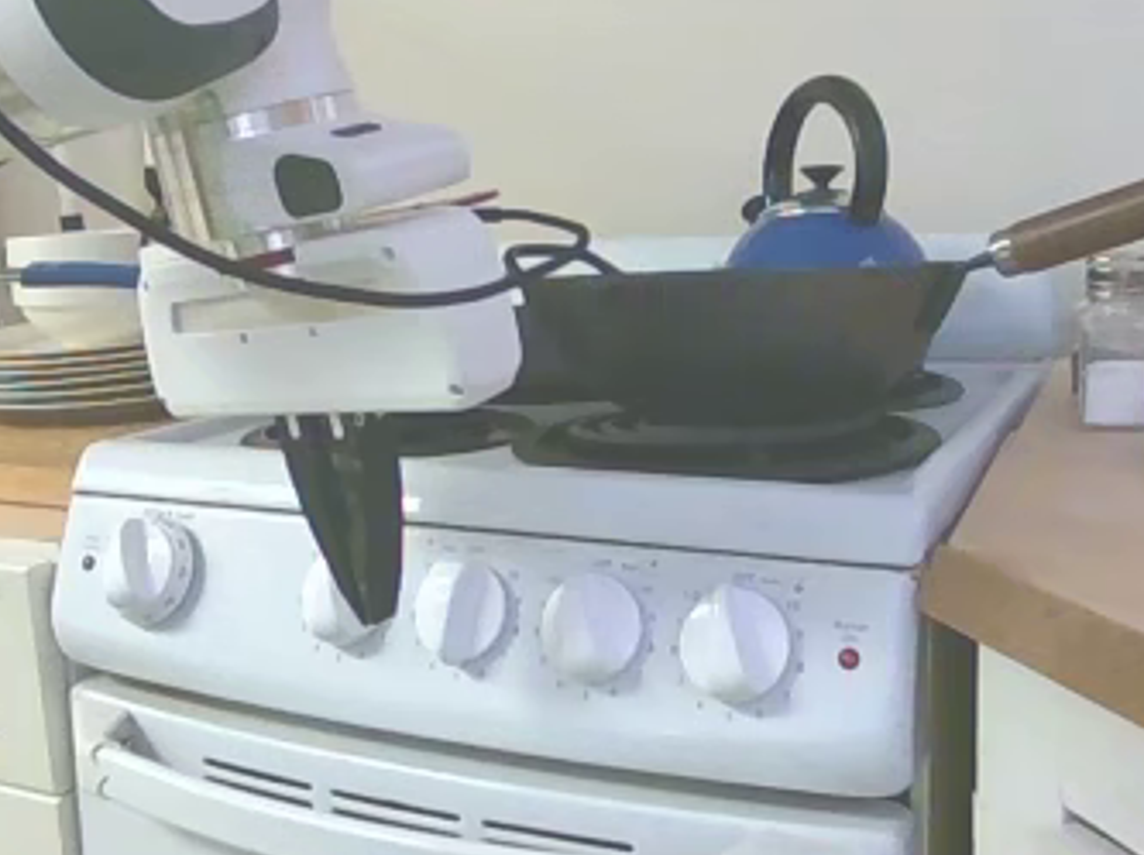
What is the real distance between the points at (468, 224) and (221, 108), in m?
0.104
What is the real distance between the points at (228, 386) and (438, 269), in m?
0.142
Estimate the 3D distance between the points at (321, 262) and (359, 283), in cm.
1.7
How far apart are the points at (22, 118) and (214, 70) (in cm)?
6.6
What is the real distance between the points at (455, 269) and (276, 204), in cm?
7.3
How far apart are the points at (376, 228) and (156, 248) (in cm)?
16.8
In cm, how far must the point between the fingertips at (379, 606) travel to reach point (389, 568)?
2.2
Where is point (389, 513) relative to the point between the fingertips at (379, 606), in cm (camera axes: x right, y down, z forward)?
0.6, -4.3, -1.6
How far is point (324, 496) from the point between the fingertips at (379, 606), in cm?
5.7
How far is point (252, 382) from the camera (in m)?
0.582
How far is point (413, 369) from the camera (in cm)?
51.6
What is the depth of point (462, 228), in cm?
51.6
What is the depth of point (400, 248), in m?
0.494
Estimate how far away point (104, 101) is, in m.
0.446
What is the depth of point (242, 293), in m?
0.574
